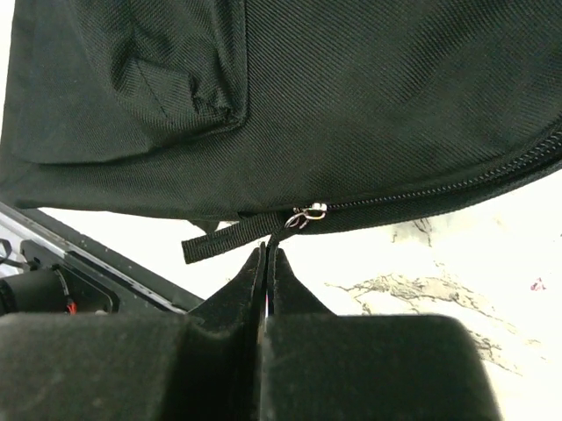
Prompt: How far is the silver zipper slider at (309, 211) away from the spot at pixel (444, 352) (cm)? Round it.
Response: around 11 cm

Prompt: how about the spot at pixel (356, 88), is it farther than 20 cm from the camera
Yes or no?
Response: no

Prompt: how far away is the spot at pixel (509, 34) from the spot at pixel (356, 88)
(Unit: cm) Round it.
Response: around 5 cm

